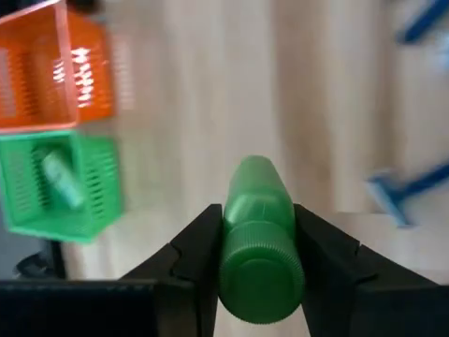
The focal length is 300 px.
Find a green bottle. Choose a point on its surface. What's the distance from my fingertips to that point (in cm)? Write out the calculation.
Where the fingertips would meet: pixel (255, 224), depth: about 11.0 cm
Green bottle: pixel (261, 275), depth: about 7.2 cm
Forward = object depth - fingertip depth = 7.2 - 11.0 = -3.8 cm
Right of the fingertips: about -0.2 cm
Down from the fingertips: about 0.6 cm
Distance = sqrt(forward^2 + right^2 + down^2) = sqrt((-3.8)^2 + (-0.2)^2 + 0.6^2) = 3.9 cm
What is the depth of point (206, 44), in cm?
26.4
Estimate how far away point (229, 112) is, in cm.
26.5
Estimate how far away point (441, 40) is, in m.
0.189
